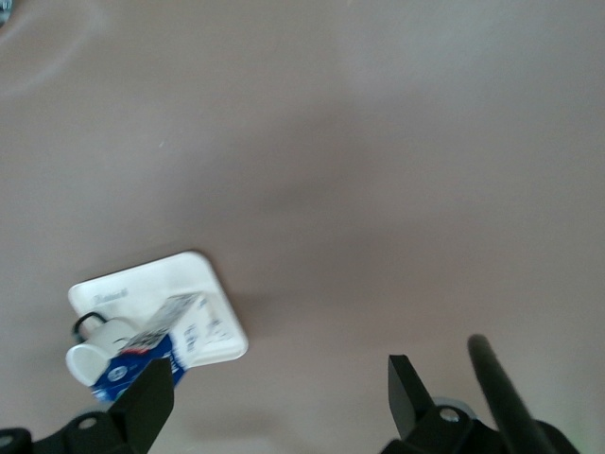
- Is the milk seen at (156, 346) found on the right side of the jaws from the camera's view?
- no
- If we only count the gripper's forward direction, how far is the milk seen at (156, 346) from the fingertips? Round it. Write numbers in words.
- thirty-three centimetres
